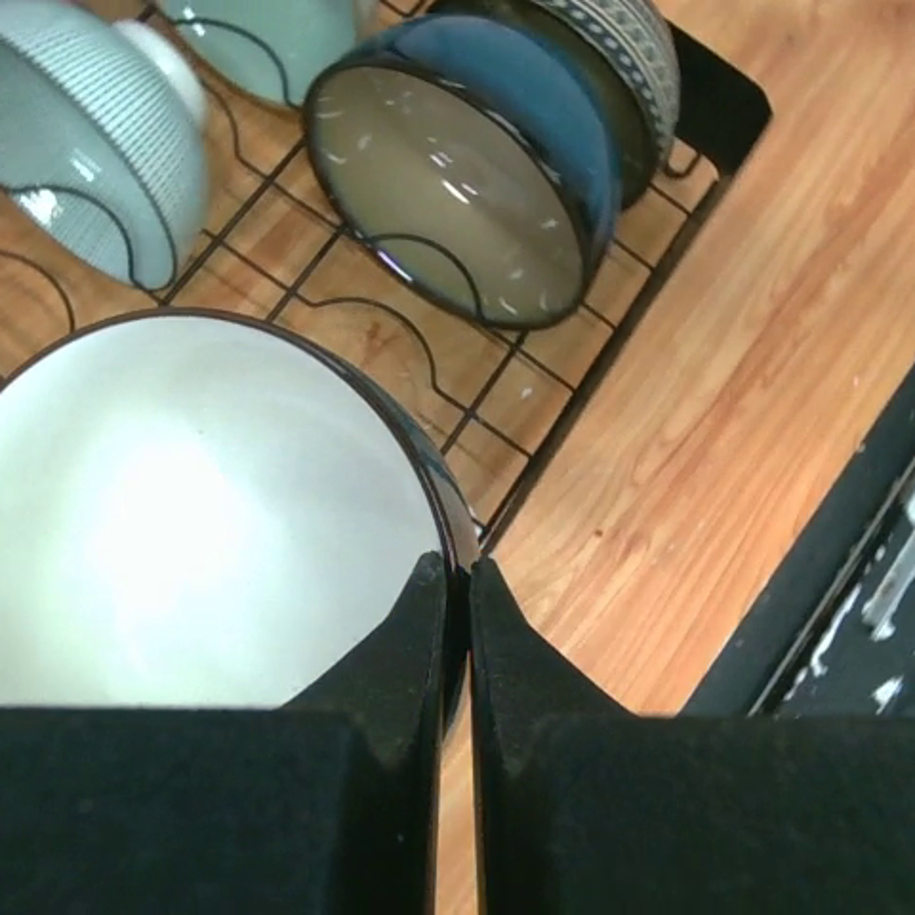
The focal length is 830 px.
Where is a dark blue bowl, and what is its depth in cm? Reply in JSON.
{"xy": [485, 201], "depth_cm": 32.7}
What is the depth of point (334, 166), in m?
0.322
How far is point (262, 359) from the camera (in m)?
0.153
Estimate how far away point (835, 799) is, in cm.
3.2
